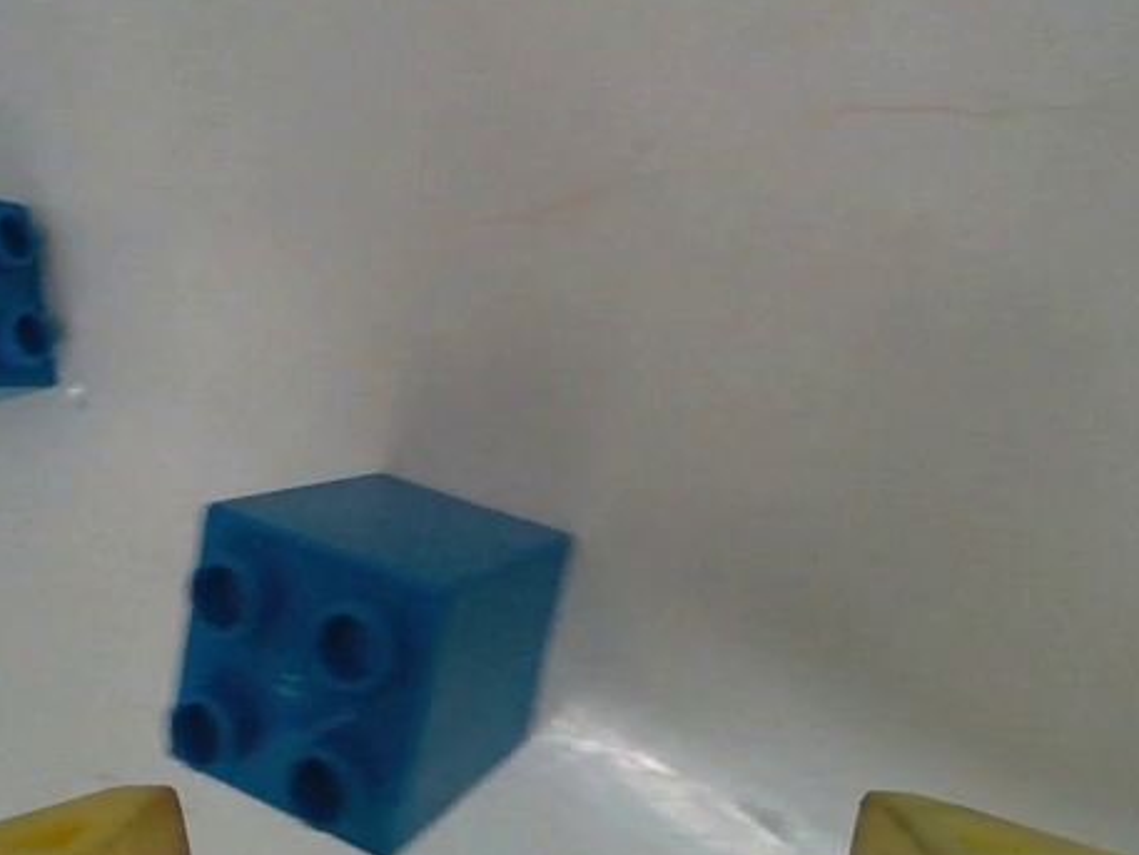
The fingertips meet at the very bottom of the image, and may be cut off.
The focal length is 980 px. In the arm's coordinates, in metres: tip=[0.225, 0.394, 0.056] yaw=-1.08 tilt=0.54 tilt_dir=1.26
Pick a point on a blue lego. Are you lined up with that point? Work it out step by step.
Blue lego: pixel (370, 611)
Where the gripper would land: (636, 715)
Gap right in the picture ≈ -0.016 m
Gap up in the picture ≈ 0.020 m
Picture right, in the arm's axes = (cos(yaw), sin(yaw)) = (cos(-1.08), sin(-1.08)) = (0.471, -0.882)
Picture up, in the arm's axes = (-sin(yaw), cos(yaw)) = (0.882, 0.471)
Move = gap right × picture right + gap up × picture up = -0.016 × (0.471, -0.882) + 0.020 × (0.882, 0.471) = (0.010, 0.024) m
Target = tip + move = (0.225, 0.394) + (0.010, 0.024) = (0.235, 0.418) m
Distance to move = √(0.010² + 0.024²) = 0.026 m
Lined up (within 0.02 m)? 0.026 ≥ 0.02, so no
